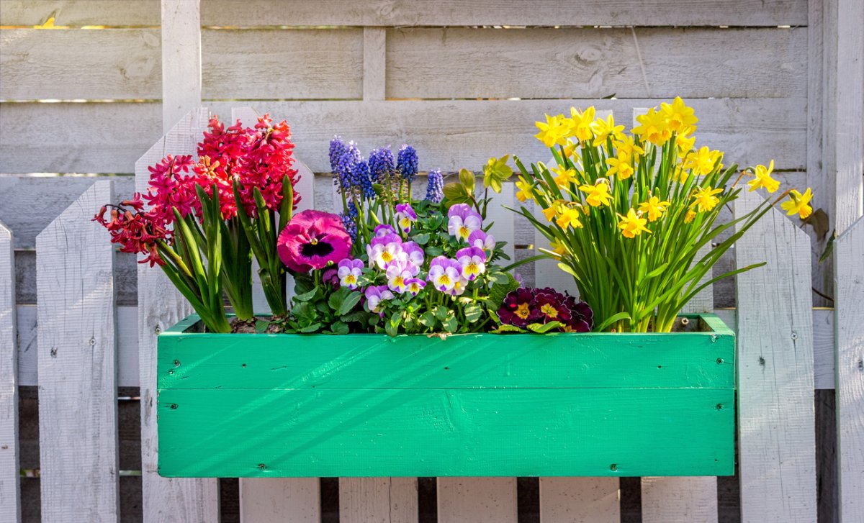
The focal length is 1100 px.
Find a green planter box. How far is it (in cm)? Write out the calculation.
Position in the image: (448, 405)
Opposite edges: (158, 405), (733, 405)
Size in the image = 733 − 158 = 575 px
True size ≈ 60.0 cm
Distance = focal length × true size ÷ size in the image = 1100 × 60.0 ÷ 575 = 114.8 cm
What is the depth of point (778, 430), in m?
1.307
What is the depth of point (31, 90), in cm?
149.9
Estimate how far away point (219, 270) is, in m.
1.197
